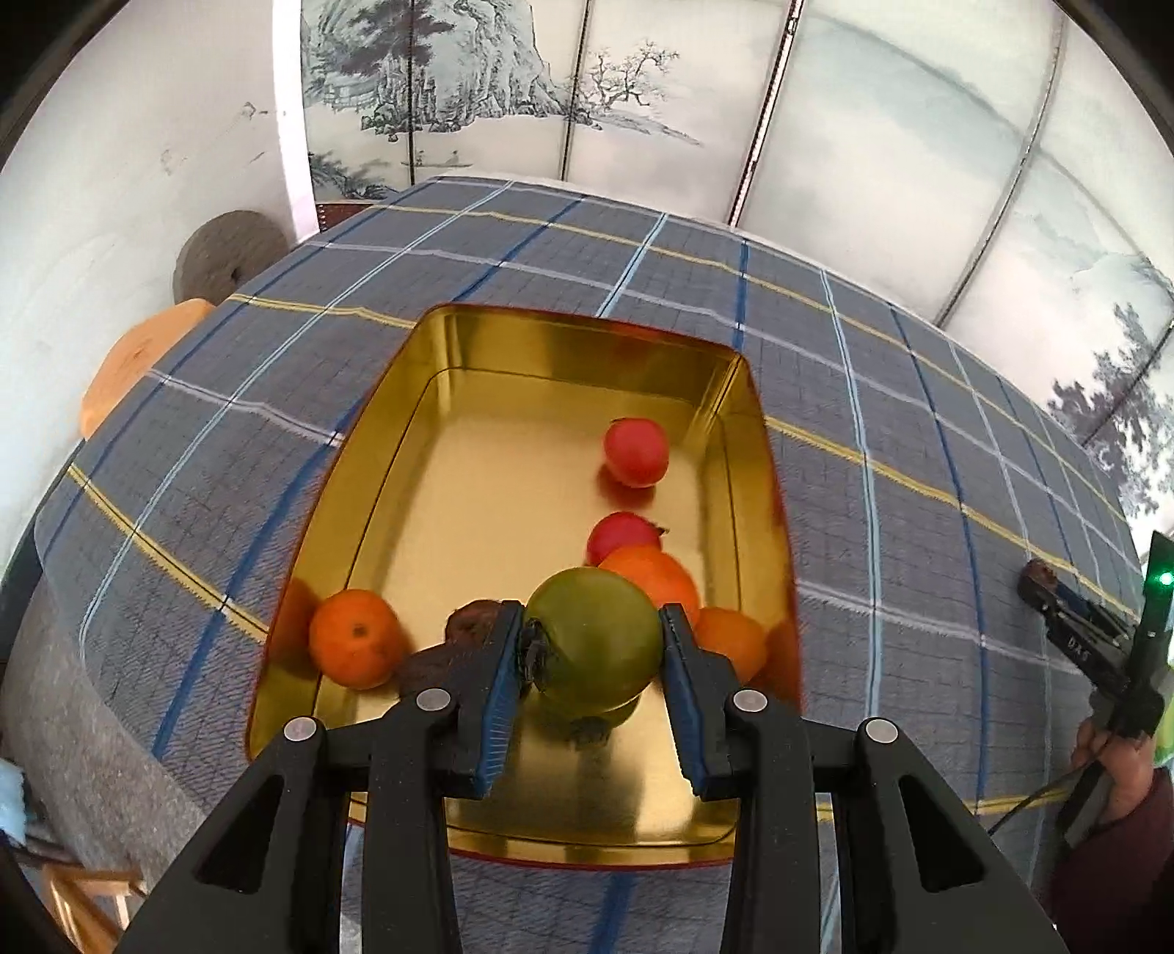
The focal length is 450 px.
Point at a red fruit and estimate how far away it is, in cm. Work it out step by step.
Location: (633, 442)
Opposite edges: (636, 418), (636, 486)
Apparent span = 486 - 418 = 68 px
Real span ≈ 3.3 cm
Distance = focal length * real span / apparent span = 450 * 3.3 / 68 = 21.8 cm
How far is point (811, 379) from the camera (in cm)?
30.8
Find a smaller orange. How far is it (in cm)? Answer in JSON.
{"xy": [356, 634], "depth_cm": 13.7}
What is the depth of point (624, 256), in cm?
37.8
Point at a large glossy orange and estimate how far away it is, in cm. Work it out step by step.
Location: (654, 571)
Opposite edges: (616, 549), (700, 606)
Apparent span = sqrt((700 - 616)^2 + (606 - 549)^2) = 102 px
Real span ≈ 3.6 cm
Distance = focal length * real span / apparent span = 450 * 3.6 / 102 = 15.9 cm
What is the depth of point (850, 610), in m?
0.20
